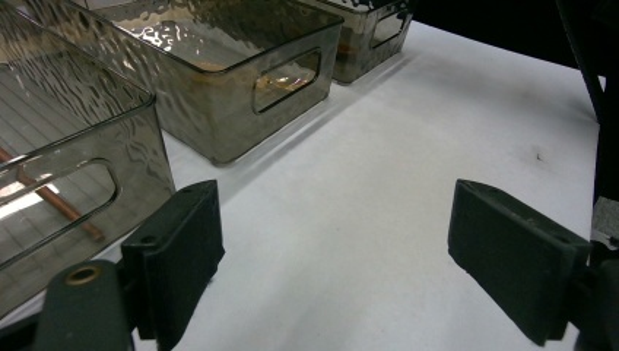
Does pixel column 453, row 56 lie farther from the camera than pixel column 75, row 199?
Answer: Yes.
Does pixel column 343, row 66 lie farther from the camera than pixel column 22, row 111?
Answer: Yes.
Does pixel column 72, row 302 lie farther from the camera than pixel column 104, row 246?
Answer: No.
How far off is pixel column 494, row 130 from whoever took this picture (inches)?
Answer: 12.4
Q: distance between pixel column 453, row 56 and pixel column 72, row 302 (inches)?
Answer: 19.6
